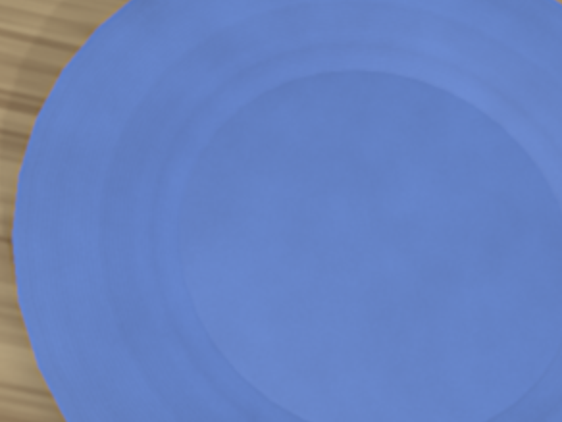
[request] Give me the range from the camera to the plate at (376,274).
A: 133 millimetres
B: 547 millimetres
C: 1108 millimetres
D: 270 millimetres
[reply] D
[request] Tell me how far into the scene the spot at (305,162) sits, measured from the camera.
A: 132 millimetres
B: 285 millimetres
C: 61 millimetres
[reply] B
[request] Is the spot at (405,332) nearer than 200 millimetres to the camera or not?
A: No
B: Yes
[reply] A
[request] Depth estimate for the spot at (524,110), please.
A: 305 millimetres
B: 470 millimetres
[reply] A
